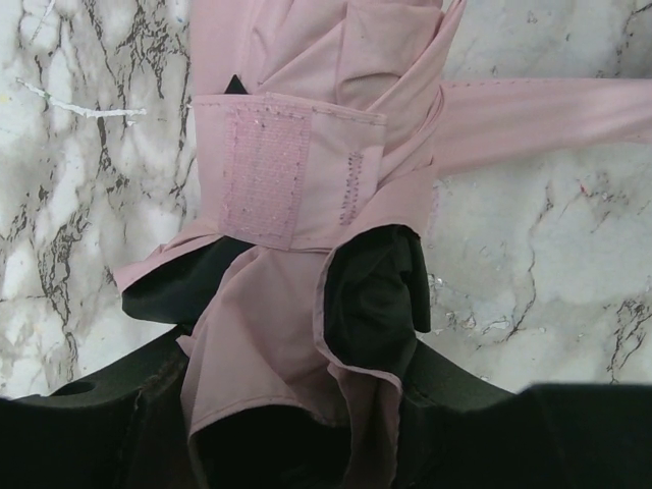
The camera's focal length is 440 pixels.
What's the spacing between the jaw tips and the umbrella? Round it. approx 8 cm
